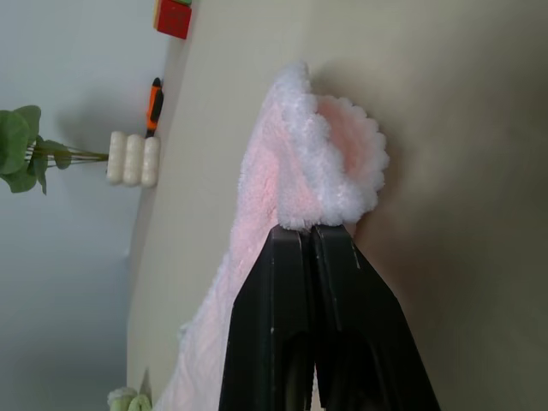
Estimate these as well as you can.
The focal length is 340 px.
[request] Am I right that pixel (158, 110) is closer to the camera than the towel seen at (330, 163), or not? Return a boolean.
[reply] false
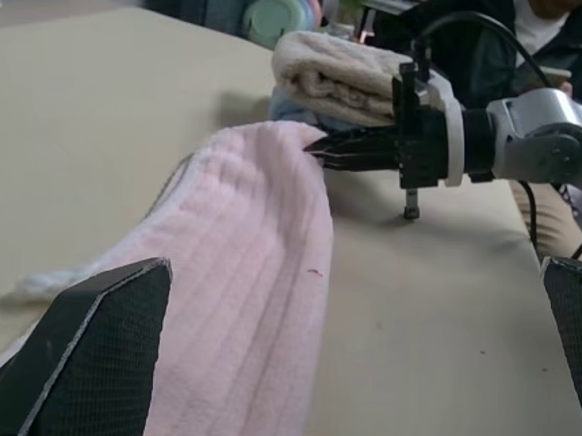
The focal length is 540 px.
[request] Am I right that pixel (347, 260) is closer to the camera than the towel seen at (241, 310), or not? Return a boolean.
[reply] false
